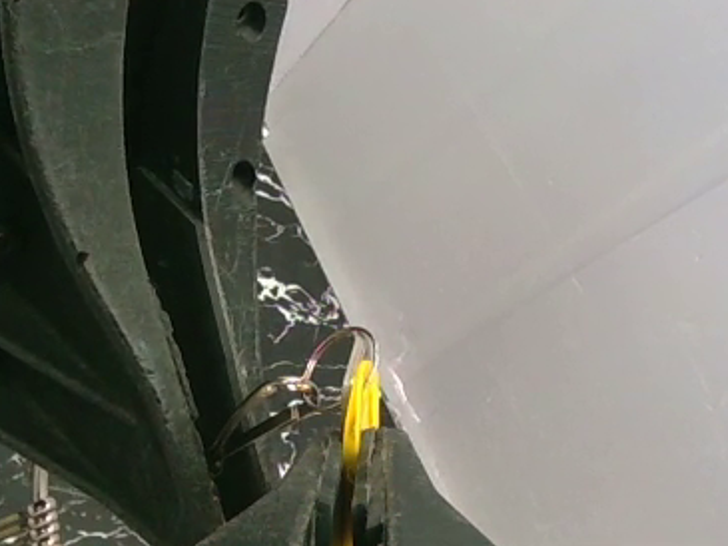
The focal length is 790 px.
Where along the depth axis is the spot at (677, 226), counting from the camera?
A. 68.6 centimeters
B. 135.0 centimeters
A
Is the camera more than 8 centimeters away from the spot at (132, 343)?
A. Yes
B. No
A
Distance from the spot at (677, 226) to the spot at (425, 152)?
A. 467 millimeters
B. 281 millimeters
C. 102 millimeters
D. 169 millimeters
B
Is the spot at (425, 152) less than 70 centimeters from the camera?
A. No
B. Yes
A
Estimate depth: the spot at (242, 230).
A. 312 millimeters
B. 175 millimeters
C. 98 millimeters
B
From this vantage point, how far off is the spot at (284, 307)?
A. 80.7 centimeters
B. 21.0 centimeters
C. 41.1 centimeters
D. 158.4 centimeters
A
